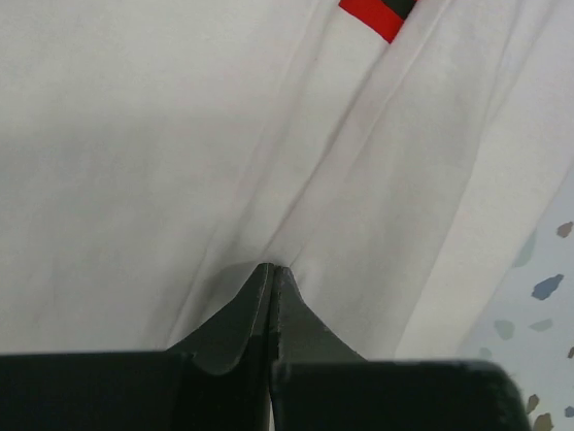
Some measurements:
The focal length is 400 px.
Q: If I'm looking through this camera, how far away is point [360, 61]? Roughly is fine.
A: 14 cm
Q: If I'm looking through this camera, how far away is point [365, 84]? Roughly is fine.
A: 15 cm
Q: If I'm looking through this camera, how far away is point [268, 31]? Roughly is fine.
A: 13 cm
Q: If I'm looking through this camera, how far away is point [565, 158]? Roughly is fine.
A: 18 cm
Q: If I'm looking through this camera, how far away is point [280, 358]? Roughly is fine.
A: 7 cm
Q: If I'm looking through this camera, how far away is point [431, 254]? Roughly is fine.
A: 17 cm
